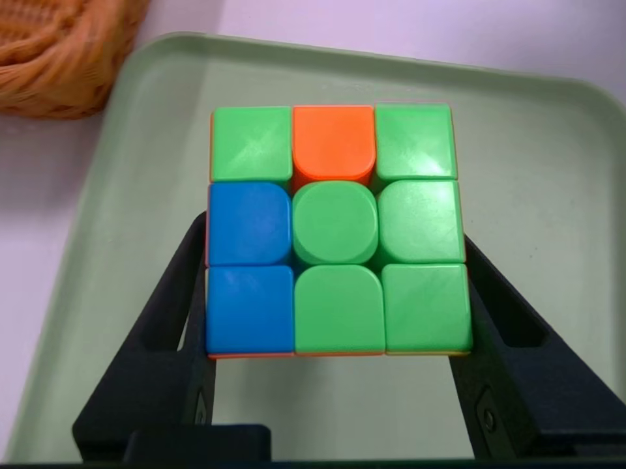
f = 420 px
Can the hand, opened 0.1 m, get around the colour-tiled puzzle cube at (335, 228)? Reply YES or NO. YES
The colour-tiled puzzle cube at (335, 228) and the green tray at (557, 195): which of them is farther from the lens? the green tray
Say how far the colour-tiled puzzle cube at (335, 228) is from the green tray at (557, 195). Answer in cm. 17.0 cm
